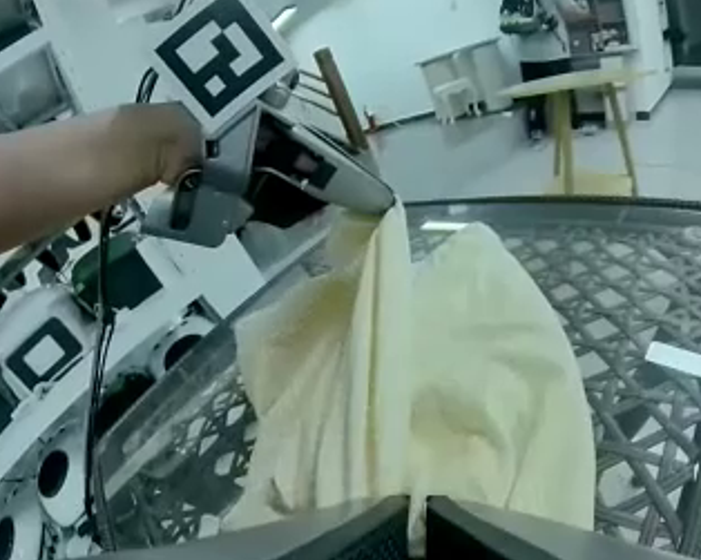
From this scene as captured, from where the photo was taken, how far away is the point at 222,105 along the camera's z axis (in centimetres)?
18.2

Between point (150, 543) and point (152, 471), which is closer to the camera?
point (150, 543)

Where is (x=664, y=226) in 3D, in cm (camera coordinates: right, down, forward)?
(32.5, -7.1, 26.7)

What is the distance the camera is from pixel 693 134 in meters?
1.861

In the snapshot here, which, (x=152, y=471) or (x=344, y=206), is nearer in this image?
(x=344, y=206)

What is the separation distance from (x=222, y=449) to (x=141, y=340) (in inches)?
32.37

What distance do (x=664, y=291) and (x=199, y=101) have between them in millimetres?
360

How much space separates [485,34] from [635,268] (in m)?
4.205

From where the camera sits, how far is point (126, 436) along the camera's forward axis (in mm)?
387

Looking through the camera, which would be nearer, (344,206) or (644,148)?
(344,206)

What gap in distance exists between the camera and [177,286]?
1.054 meters

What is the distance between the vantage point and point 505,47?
2.973 meters

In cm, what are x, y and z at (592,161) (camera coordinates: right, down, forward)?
(174.9, -95.8, 210.1)

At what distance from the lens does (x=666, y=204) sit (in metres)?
0.285

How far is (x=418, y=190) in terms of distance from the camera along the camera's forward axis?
8.462ft

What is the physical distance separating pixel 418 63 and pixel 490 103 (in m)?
1.017

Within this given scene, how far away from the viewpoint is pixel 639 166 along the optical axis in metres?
1.801

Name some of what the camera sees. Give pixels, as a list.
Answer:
- yellow pants (418,364)
